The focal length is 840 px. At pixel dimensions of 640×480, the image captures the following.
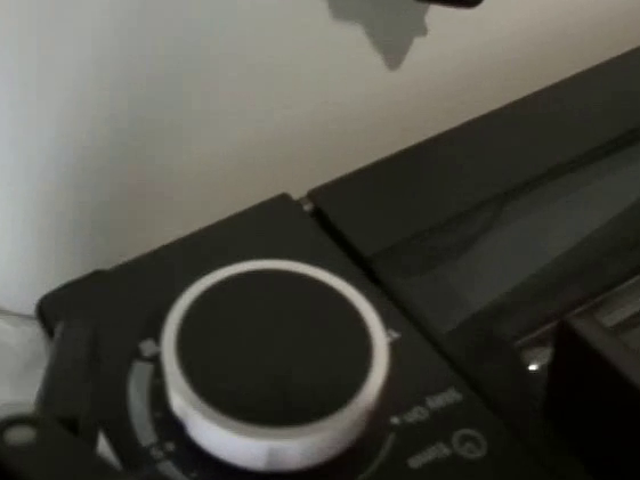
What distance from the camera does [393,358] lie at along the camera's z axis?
17.5 cm

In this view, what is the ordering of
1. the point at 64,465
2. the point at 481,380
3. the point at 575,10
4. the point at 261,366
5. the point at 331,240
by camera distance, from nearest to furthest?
the point at 64,465, the point at 261,366, the point at 481,380, the point at 331,240, the point at 575,10

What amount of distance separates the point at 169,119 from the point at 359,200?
5.1cm

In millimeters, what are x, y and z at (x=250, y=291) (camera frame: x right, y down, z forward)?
(-14, 10, 167)

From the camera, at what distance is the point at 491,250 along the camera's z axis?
205mm

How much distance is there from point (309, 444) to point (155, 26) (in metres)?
0.100

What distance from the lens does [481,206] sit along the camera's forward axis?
21.0 cm

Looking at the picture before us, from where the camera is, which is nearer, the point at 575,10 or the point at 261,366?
the point at 261,366

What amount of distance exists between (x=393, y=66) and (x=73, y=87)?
3.82 inches

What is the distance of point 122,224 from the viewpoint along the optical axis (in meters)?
0.215

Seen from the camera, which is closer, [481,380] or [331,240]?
[481,380]

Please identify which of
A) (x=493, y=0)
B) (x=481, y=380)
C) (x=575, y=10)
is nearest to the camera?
(x=481, y=380)

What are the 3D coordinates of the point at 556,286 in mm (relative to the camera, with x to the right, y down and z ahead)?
(53, 11, 205)

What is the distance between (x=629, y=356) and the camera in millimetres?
149

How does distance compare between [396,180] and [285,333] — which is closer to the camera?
[285,333]

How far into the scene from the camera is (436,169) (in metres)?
0.218

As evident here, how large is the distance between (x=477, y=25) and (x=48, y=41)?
0.132 m

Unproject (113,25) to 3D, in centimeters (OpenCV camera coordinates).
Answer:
(-4.6, -4.8, 18.1)

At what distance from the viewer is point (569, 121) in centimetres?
23.5

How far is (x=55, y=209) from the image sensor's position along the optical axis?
199 millimetres

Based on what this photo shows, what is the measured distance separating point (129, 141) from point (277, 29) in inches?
1.83

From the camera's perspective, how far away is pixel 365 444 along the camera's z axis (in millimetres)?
161

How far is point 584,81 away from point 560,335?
0.104m
